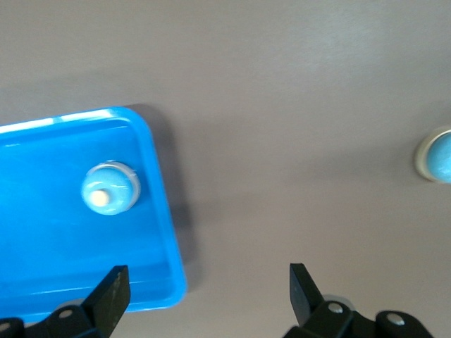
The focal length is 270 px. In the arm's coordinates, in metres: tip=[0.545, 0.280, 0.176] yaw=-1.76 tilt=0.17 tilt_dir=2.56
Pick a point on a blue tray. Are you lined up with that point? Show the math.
Blue tray: pixel (41, 232)
Going straight down, the gripper lands at: (226, 179)
Offset right in the image ≈ -0.251 m
Offset up in the image ≈ -0.073 m
Image right, in the arm's axes = (cos(yaw), sin(yaw)) = (cos(-1.76), sin(-1.76)) = (-0.188, -0.982)
Image up, in the arm's axes = (-sin(yaw), cos(yaw)) = (0.982, -0.188)
Move = offset right × image right + offset up × image up = -0.251 × (-0.188, -0.982) + (-0.073) × (0.982, -0.188) = (-0.024, 0.260) m
Target = tip + move = (0.545, 0.280) + (-0.024, 0.260) = (0.521, 0.540) m
Length of the move = √((-0.024)² + 0.260²) = 0.261 m
Lined up (within 0.02 m)? 0.261 ≥ 0.02, so no
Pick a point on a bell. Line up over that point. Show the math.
Bell: pixel (109, 189)
Going straight down, the gripper lands at: (226, 179)
Offset right in the image ≈ -0.129 m
Offset up in the image ≈ 0.000 m
Image right, in the arm's axes = (cos(yaw), sin(yaw)) = (cos(-1.76), sin(-1.76)) = (-0.188, -0.982)
Image up, in the arm's axes = (-sin(yaw), cos(yaw)) = (0.982, -0.188)
Move = offset right × image right + offset up × image up = -0.129 × (-0.188, -0.982) + 0.000 × (0.982, -0.188) = (0.024, 0.127) m
Target = tip + move = (0.545, 0.280) + (0.024, 0.127) = (0.569, 0.407) m
Length of the move = √(0.024² + 0.127²) = 0.129 m
Lined up to begin with (within 0.02 m)? 0.129 ≥ 0.02, so no
